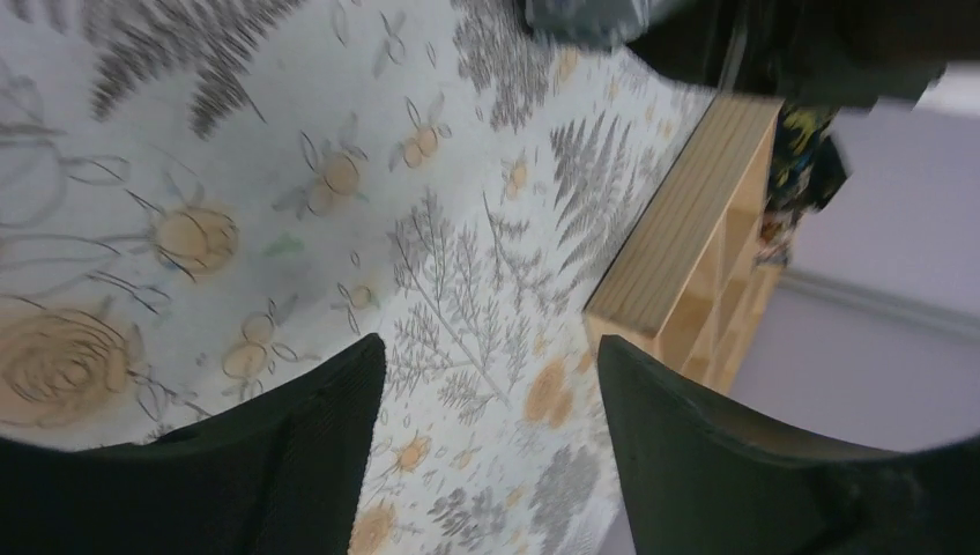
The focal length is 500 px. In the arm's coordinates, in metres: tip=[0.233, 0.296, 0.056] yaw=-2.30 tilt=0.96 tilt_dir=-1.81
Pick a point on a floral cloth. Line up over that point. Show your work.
Floral cloth: pixel (307, 172)
Spot straight below the gripper: (379, 294)
Offset right in the picture ≈ -0.020 m
Offset up in the picture ≈ 0.048 m
Picture right, in the arm's axes = (cos(yaw), sin(yaw)) = (cos(-2.30), sin(-2.30)) = (-0.666, -0.746)
Picture up, in the arm's axes = (-sin(yaw), cos(yaw)) = (0.746, -0.666)
Move = offset right × picture right + offset up × picture up = -0.020 × (-0.666, -0.746) + 0.048 × (0.746, -0.666) = (0.049, -0.017) m
New position = tip + move = (0.233, 0.296) + (0.049, -0.017) = (0.282, 0.279) m
Length of the move = √(0.049² + (-0.017)²) = 0.052 m
Lined up already (within 0.02 m)? 0.052 ≥ 0.02, so no
